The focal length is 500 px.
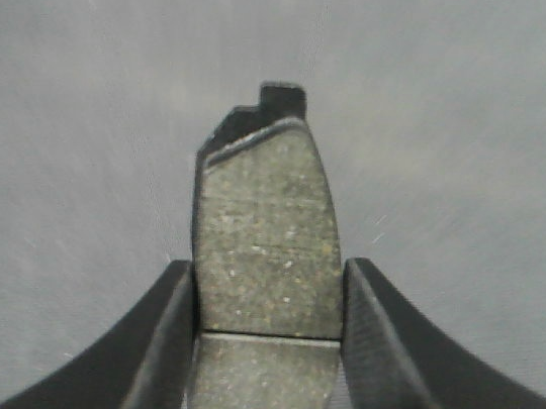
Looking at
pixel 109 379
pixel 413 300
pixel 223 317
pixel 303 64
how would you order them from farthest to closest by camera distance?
1. pixel 303 64
2. pixel 413 300
3. pixel 223 317
4. pixel 109 379

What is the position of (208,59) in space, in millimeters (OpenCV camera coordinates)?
(-47, -106, 353)

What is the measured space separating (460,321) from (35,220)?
0.281 meters

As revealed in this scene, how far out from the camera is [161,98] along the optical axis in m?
0.345

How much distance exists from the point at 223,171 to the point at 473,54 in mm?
314

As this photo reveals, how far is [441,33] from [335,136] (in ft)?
0.389

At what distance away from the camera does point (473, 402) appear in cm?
6.8

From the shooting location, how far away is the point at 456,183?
1.131ft

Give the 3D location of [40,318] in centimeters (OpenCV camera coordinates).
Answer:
(-14.3, 7.0, 31.3)

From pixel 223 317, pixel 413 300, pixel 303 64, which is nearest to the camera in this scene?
pixel 223 317

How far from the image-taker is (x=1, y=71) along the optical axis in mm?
341

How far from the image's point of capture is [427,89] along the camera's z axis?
0.358 metres

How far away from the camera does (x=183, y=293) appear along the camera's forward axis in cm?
10.6

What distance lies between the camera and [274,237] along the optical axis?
0.387 ft

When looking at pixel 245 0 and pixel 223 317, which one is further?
pixel 245 0

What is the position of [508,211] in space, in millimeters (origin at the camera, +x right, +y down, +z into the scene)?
(161, 5, 343)

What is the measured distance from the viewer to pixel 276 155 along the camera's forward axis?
119 millimetres

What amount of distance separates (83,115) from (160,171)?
6.7 centimetres

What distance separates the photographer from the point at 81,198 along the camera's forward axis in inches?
12.90

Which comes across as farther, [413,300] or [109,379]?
[413,300]

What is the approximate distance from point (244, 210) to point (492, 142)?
0.289 metres

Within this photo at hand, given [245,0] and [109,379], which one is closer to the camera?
[109,379]

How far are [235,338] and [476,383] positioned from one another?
5.7 cm
